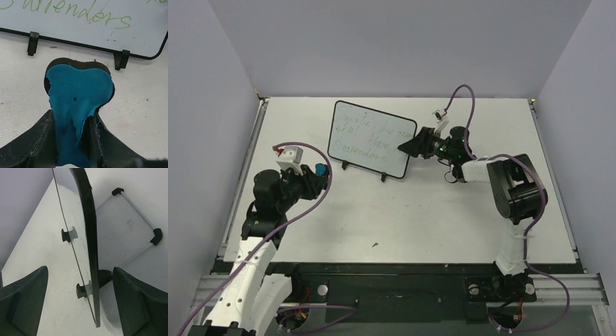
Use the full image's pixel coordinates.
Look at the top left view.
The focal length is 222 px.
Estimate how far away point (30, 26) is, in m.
0.327
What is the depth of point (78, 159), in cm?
12.7
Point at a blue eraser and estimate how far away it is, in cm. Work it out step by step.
Position in the image: (77, 88)
Opposite edges: (73, 165), (81, 61)
Size in pixels = √((81 − 73)² + (165 − 61)²) = 104 px
True size ≈ 5.9 cm
Distance from the camera = focal length × true size / size in pixels = 222 × 5.9 / 104 = 12.6 cm
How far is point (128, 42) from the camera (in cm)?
36.9
